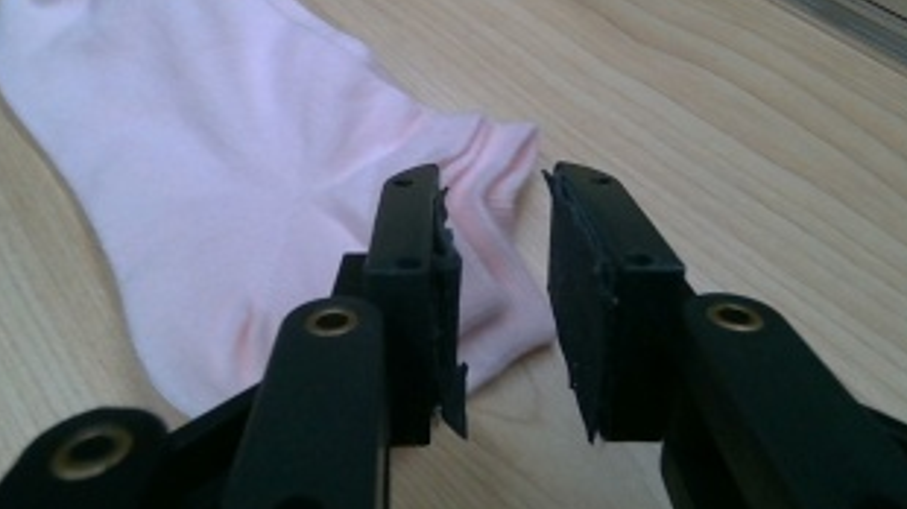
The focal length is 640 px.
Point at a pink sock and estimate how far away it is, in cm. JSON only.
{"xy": [223, 121], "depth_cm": 17.5}
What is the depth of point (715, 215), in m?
0.164
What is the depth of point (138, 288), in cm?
15.0
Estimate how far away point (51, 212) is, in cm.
16.2
